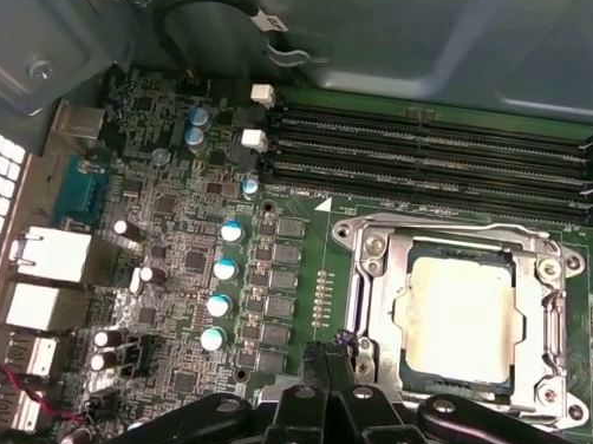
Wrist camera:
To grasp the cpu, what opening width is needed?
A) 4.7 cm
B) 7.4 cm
A

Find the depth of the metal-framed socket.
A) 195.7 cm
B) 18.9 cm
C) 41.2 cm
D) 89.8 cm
B

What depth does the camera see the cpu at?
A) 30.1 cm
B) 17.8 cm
B

